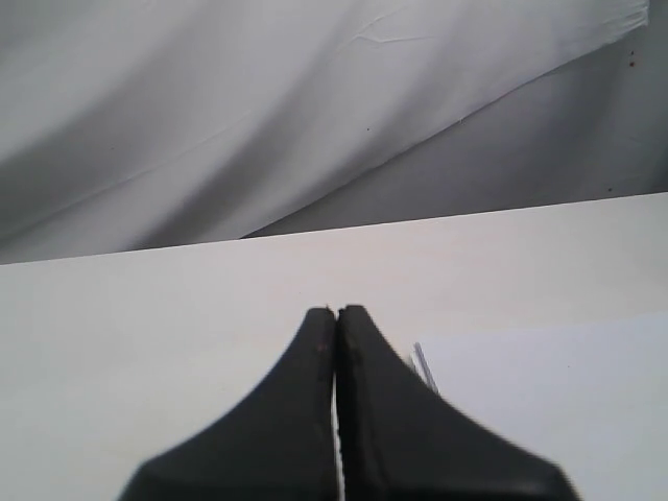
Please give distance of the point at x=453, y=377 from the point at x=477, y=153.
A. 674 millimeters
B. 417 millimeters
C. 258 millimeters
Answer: A. 674 millimeters
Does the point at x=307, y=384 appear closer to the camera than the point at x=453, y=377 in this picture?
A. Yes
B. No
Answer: A. Yes
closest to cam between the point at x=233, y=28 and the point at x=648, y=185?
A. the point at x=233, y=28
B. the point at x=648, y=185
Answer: A. the point at x=233, y=28
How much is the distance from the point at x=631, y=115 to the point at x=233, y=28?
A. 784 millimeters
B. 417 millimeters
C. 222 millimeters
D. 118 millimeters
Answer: A. 784 millimeters
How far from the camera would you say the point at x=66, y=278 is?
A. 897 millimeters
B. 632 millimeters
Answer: B. 632 millimeters
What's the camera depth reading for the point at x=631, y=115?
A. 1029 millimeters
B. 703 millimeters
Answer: A. 1029 millimeters
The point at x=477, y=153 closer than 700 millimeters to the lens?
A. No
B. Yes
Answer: A. No
